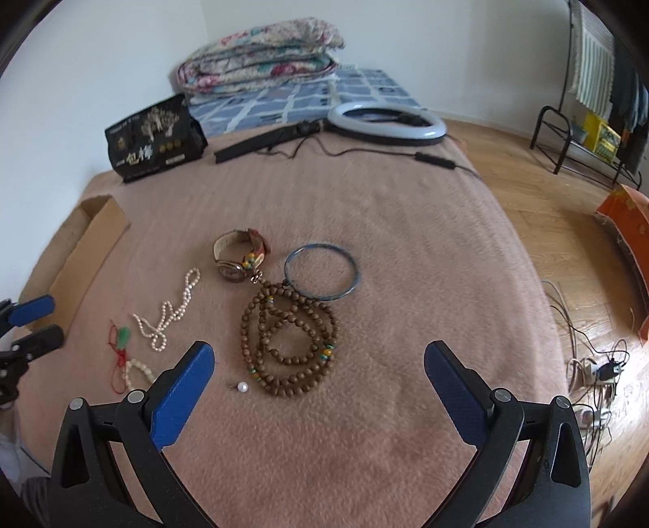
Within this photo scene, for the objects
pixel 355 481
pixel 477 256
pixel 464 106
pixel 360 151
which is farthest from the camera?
pixel 464 106

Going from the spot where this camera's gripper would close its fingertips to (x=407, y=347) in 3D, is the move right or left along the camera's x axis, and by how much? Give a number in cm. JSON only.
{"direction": "right", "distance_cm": 7.0}

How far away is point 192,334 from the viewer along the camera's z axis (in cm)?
20.8

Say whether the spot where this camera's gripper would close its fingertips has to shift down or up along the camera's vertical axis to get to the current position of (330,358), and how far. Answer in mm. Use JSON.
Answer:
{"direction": "down", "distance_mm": 31}

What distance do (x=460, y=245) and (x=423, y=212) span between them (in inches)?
2.40

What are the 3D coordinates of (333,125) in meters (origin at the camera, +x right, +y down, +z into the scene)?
(0.026, -0.278, 0.424)

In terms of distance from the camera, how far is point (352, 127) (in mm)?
391

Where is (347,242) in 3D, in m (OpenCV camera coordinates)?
(0.028, -0.029, 0.257)

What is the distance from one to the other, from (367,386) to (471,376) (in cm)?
11.1

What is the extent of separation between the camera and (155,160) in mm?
410

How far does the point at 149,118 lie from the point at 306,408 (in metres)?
0.561

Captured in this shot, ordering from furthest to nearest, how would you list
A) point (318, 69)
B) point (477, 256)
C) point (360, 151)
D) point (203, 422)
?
point (318, 69)
point (360, 151)
point (477, 256)
point (203, 422)

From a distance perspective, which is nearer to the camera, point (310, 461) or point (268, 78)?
point (310, 461)

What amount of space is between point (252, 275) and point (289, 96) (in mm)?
785

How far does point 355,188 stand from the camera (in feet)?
1.032

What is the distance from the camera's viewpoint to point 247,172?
0.369 m

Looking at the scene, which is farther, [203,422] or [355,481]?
[203,422]

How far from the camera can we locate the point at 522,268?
0.218 meters

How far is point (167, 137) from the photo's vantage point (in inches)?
15.16

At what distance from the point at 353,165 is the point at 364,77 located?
3.112ft

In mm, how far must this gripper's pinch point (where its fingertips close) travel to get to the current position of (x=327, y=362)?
65

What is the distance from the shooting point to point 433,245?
0.244 m

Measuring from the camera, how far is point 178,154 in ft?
1.357

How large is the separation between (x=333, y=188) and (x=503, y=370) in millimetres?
286

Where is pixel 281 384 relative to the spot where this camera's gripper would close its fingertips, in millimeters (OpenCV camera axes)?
(-30, 51, 46)

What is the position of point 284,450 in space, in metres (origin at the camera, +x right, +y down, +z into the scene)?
(-0.025, 0.131, 0.146)
